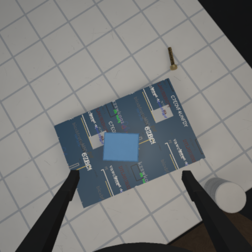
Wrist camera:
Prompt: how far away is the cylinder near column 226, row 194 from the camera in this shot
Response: That's 26.4 centimeters.

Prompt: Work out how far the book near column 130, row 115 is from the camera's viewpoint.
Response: Roughly 30.3 centimeters.

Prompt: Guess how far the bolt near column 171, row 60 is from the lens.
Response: Maybe 33.4 centimeters.

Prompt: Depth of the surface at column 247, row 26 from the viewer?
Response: It's 121.1 centimeters away.

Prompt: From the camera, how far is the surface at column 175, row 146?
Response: 29.4 centimeters or so.

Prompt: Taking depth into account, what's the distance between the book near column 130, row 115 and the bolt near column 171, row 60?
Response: ~11.5 centimeters

